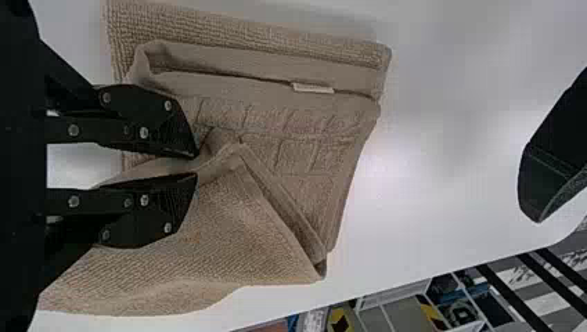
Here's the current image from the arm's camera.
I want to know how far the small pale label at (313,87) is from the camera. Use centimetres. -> 21.5 cm, roughly.
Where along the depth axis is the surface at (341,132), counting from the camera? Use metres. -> About 0.243 m.
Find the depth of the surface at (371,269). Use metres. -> The camera is 0.385 m from the surface at (371,269).
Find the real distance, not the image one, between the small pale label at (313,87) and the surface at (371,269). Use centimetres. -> It's about 26.7 cm.
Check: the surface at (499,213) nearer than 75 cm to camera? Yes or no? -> yes
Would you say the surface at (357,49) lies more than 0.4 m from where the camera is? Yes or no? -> no
